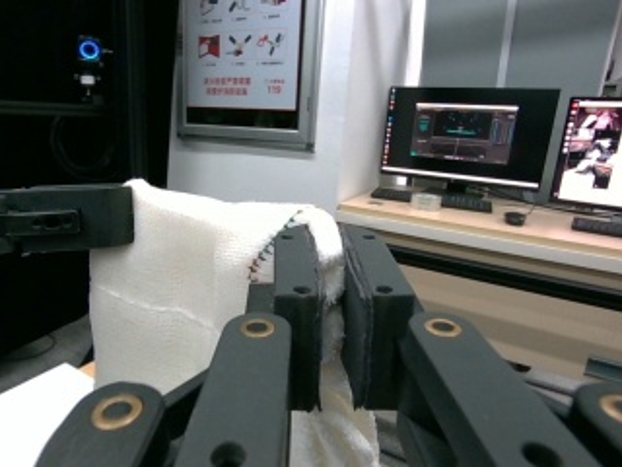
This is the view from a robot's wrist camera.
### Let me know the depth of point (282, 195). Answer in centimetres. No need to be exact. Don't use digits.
one hundred fifty-nine centimetres

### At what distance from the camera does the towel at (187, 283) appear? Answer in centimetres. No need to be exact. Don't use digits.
sixteen centimetres

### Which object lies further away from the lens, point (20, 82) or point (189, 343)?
point (20, 82)

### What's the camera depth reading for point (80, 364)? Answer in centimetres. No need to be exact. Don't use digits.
one hundred fifty-two centimetres

